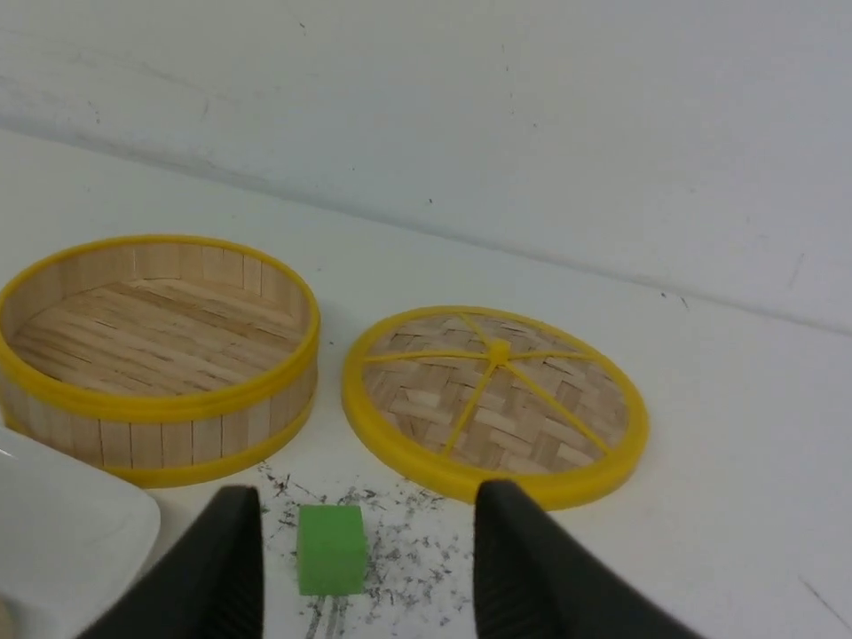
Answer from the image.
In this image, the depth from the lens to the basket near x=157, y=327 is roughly 60.9 cm.
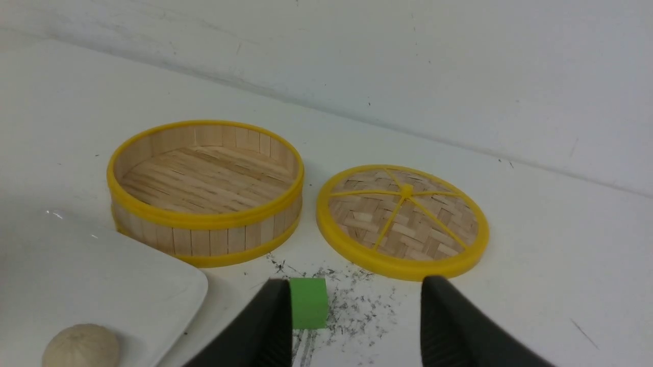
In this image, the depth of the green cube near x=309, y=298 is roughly 43.3 cm.
